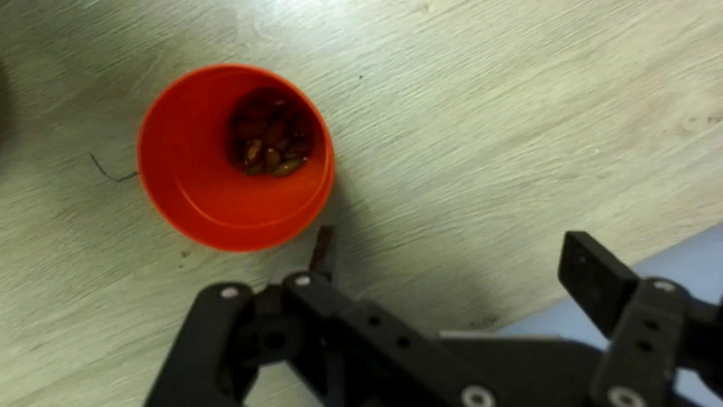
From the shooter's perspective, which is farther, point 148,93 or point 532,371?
point 148,93

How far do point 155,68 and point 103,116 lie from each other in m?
0.051

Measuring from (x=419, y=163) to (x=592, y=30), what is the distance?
158 mm

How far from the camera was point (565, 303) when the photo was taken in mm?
370

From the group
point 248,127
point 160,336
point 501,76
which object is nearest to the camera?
point 248,127

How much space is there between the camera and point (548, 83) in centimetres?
31.3

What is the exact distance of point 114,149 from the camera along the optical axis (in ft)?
0.973

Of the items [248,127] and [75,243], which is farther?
[75,243]

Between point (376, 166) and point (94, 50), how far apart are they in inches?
8.18

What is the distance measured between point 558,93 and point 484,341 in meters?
0.277

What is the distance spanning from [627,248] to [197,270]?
36.1cm

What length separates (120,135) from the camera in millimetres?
294

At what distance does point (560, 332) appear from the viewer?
37.9 centimetres

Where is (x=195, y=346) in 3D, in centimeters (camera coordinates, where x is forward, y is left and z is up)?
(9.0, 3.6, -3.1)

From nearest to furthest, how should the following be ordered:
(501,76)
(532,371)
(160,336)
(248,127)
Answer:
(532,371) → (248,127) → (501,76) → (160,336)

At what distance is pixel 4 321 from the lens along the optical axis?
0.326 m

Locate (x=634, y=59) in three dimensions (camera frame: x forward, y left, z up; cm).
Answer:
(31.4, -20.4, 11.0)

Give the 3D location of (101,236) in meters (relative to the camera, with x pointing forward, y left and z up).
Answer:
(0.314, 0.199, -0.024)

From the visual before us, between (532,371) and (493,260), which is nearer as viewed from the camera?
(532,371)

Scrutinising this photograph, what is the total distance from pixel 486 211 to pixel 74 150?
1.020 ft

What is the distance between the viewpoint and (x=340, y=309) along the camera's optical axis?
0.098 meters

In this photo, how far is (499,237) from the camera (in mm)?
344

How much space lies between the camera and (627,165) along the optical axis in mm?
338
